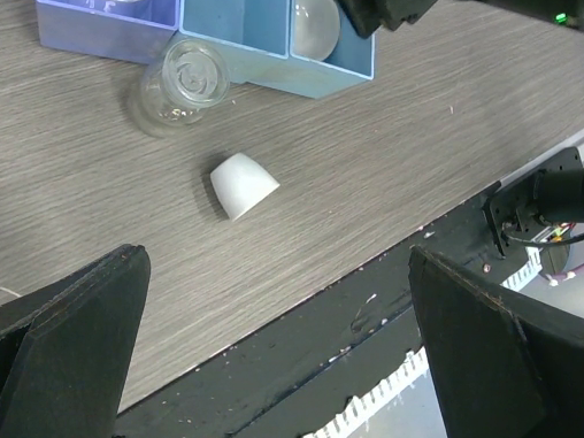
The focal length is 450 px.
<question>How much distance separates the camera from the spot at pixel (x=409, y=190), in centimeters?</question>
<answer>44.4</answer>
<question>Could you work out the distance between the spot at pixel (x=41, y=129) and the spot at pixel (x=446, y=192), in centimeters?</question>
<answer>37.3</answer>
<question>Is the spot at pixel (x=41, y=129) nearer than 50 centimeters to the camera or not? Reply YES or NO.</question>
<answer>YES</answer>
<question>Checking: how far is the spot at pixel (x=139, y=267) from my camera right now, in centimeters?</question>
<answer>14.0</answer>
